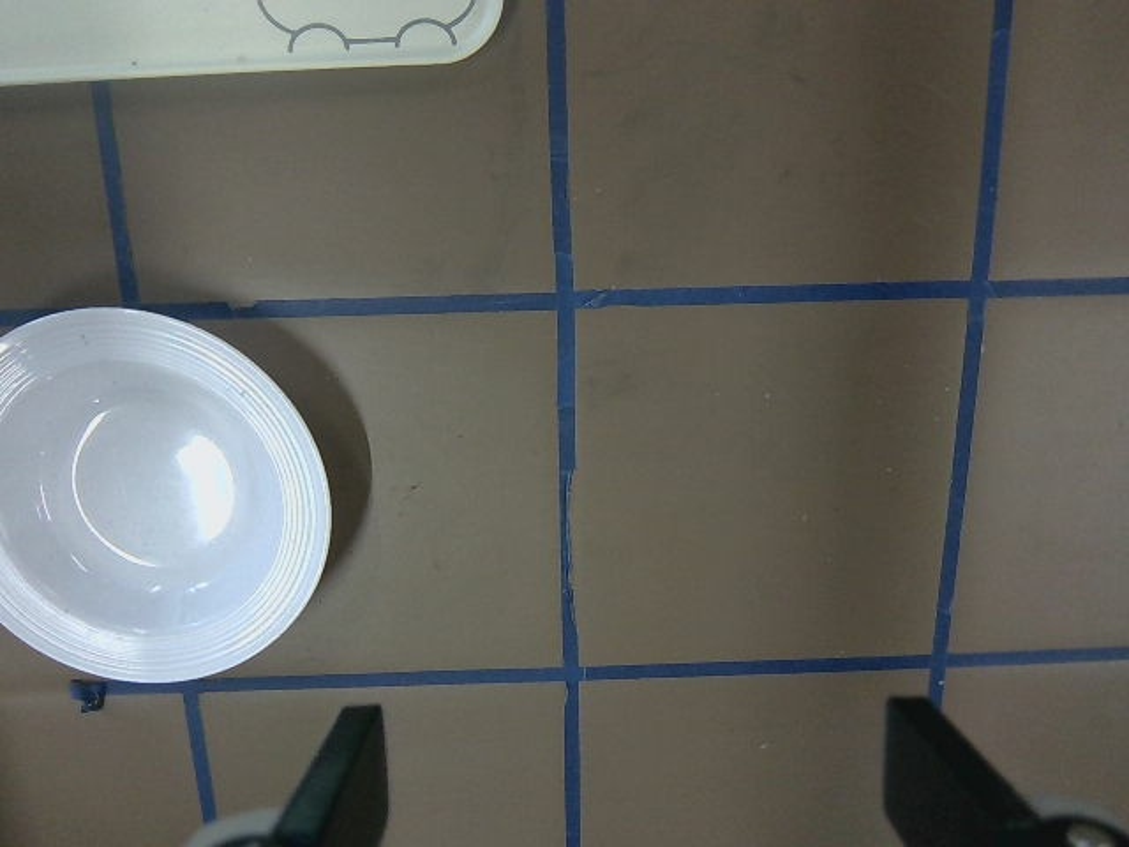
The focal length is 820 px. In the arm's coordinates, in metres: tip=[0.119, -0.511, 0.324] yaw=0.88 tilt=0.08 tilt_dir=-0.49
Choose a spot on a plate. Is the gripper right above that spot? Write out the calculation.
Plate: at (166, 489)
Spot straight below the gripper: (579, 414)
Offset right in the image ≈ -0.245 m
Offset up in the image ≈ -0.038 m
Image right, in the arm's axes = (cos(yaw), sin(yaw)) = (cos(0.88), sin(0.88)) = (0.637, 0.771)
Image up, in the arm's axes = (-sin(yaw), cos(yaw)) = (-0.771, 0.637)
Move = offset right × image right + offset up × image up = -0.245 × (0.637, 0.771) + (-0.038) × (-0.771, 0.637) = (-0.127, -0.213) m
Target = tip + move = (0.119, -0.511) + (-0.127, -0.213) = (-0.008, -0.724) m
Distance to move = √((-0.127)² + (-0.213)²) = 0.248 m
Lined up (within 0.02 m)? 0.248 ≥ 0.02, so no
